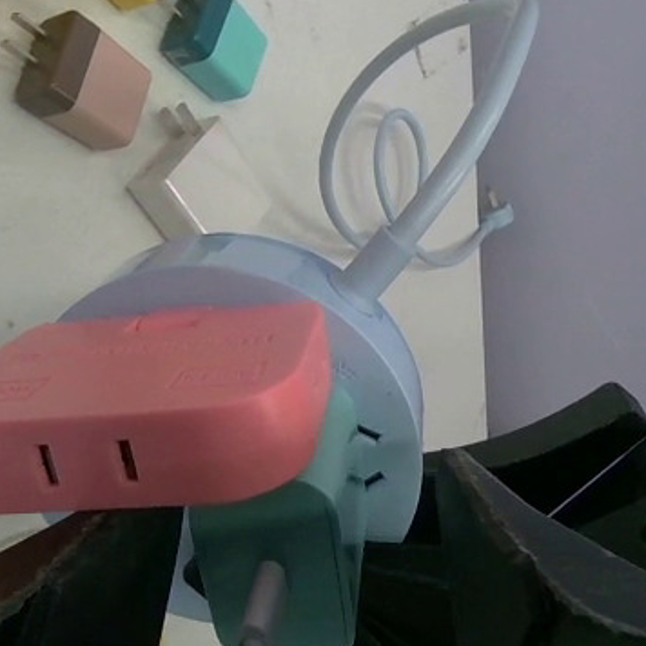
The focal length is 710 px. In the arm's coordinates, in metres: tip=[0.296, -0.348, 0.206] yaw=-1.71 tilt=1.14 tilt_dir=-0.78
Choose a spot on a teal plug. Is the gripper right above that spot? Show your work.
Teal plug: pixel (322, 567)
Spot straight below the gripper: (311, 461)
Error right in the picture ≈ -0.015 m
Error up in the picture ≈ -0.015 m
Picture right, in the arm's axes = (cos(yaw), sin(yaw)) = (cos(-1.71), sin(-1.71)) = (-0.139, -0.990)
Picture up, in the arm's axes = (-sin(yaw), cos(yaw)) = (0.990, -0.139)
Move = error right * picture right + error up * picture up = -0.015 * (-0.139, -0.990) + (-0.015) * (0.990, -0.139) = (-0.013, 0.017) m
Target = tip + move = (0.296, -0.348) + (-0.013, 0.017) = (0.283, -0.331) m
Distance to move = sqrt((-0.013)^2 + 0.017^2) = 0.021 m
Lined up (within 0.02 m)? 0.021 >= 0.02, so no
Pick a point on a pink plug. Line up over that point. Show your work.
Pink plug: pixel (131, 403)
Spot straight below the gripper: (311, 461)
Error right in the picture ≈ -0.050 m
Error up in the picture ≈ 0.016 m
Picture right, in the arm's axes = (cos(yaw), sin(yaw)) = (cos(-1.71), sin(-1.71)) = (-0.139, -0.990)
Picture up, in the arm's axes = (-sin(yaw), cos(yaw)) = (0.990, -0.139)
Move = error right * picture right + error up * picture up = -0.050 * (-0.139, -0.990) + 0.016 * (0.990, -0.139) = (0.023, 0.047) m
Target = tip + move = (0.296, -0.348) + (0.023, 0.047) = (0.319, -0.301) m
Distance to move = sqrt(0.023^2 + 0.047^2) = 0.052 m
Lined up before the move (within 0.02 m)? 0.052 >= 0.02, so no
